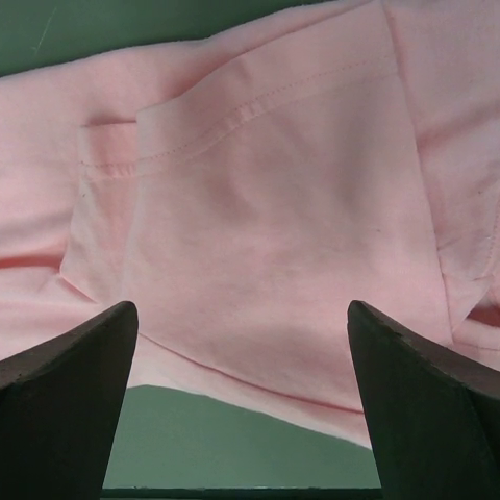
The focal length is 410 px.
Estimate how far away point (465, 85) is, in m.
0.151
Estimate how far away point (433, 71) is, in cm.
15.0
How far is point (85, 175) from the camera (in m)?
0.187
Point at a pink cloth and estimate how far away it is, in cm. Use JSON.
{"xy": [244, 181], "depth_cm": 17.5}
